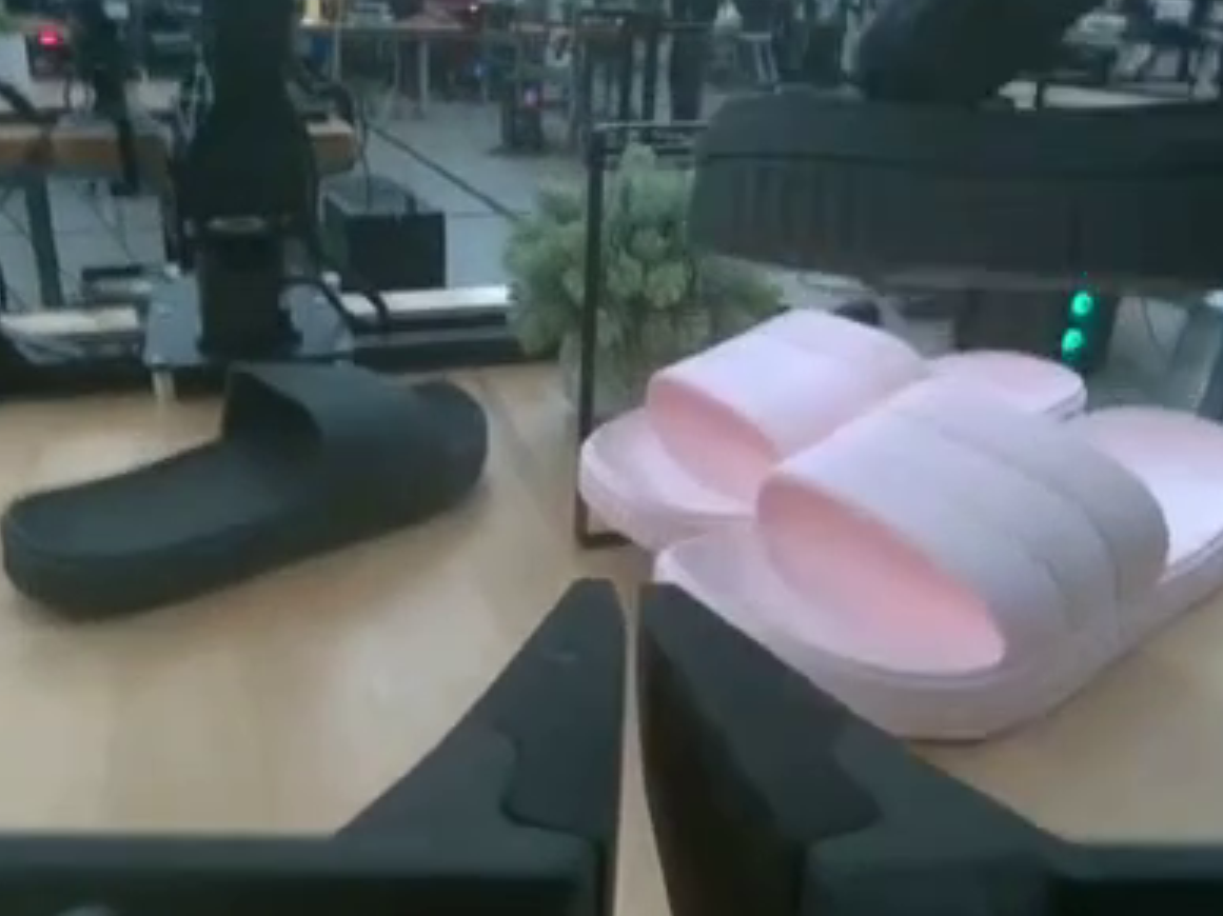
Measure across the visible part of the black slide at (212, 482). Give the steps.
Physical size ≈ 22.1 cm
Endpoints: (3, 551), (469, 398)
Size in the image = √((469 - 3)² + (551 - 398)²) = 490 px
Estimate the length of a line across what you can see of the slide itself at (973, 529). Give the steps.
Physical size ≈ 10.0 cm
Endpoints: (884, 409), (1085, 681)
Size in the image = √((1085 - 884)² + (681 - 409)²) = 338 px
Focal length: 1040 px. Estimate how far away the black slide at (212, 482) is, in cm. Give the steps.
Depth = focal length × physical size / size in the image = 1040 × 22.1 / 490 = 46.9 cm
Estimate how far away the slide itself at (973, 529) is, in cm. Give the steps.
Depth = focal length × physical size / size in the image = 1040 × 10.0 / 338 = 30.8 cm
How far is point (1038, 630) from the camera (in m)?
0.277
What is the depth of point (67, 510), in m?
0.422
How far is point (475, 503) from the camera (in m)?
0.502
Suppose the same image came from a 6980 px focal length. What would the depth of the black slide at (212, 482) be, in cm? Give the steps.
Depth = focal length × physical size / size in the image = 6980 × 22.1 / 490 = 314.8 cm
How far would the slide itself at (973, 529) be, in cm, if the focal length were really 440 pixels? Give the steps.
Depth = focal length × physical size / size in the image = 440 × 10.0 / 338 = 13.0 cm
